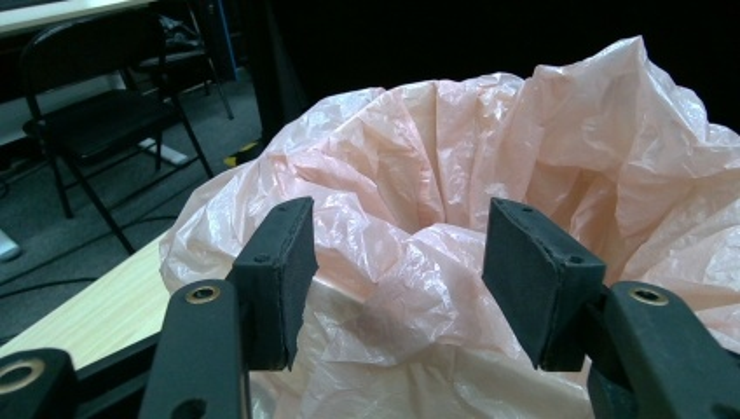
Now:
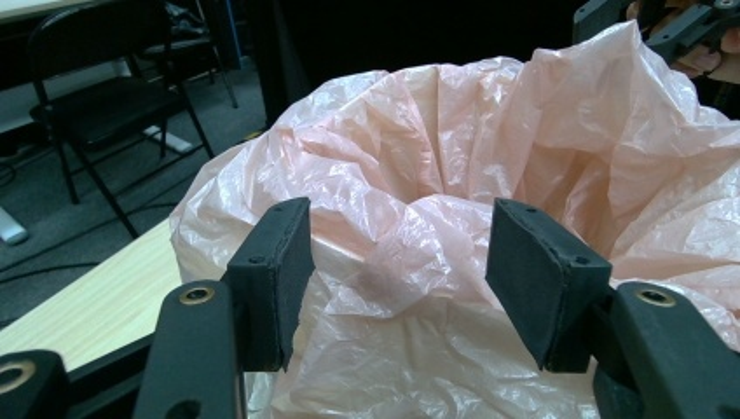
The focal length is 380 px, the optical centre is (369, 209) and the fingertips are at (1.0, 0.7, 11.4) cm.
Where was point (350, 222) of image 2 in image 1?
[348, 260]
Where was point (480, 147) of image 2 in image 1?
[481, 165]
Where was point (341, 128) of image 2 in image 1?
[337, 150]
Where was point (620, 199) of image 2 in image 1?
[628, 219]
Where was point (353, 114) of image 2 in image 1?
[349, 135]
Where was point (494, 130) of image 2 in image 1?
[495, 148]
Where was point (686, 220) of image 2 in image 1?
[704, 248]
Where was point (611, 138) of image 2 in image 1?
[618, 157]
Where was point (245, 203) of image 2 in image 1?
[235, 237]
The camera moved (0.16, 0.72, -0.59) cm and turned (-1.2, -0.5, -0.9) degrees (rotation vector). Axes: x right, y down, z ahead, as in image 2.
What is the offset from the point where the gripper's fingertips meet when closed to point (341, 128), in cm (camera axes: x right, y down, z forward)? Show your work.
Same point in image 1: (337, 150)
Lens distortion: small, but the shift is too small to rely on once the turn is undone
Depth by eye ≈ 19.4 cm
Right of the camera = (x - centre x) × depth / focal length = (341 - 369) × 19.4 / 380 = -1.4 cm
Down from the camera = (y - centre y) × depth / focal length = (128 - 209) × 19.4 / 380 = -4.1 cm
From the fingertips = (right, down, depth) - fingertips = (-1.4, -4.1, 19.4) - (1.0, 0.7, 11.4) = (-2.4, -4.8, 8.0) cm
Between the fingers? no
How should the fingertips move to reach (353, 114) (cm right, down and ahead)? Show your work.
Same point in image 1: (349, 135)
Lens distortion: small, but the shift is too small to rely on once the turn is undone
Depth by eye ≈ 20.1 cm
Right of the camera = (x - centre x) × depth / focal length = (353 - 369) × 20.1 / 380 = -0.8 cm
Down from the camera = (y - centre y) × depth / focal length = (114 - 209) × 20.1 / 380 = -5.0 cm
From the fingertips = (right, down, depth) - fingertips = (-0.8, -5.0, 20.1) - (1.0, 0.7, 11.4) = (-1.8, -5.7, 8.7) cm
Between the fingers? no
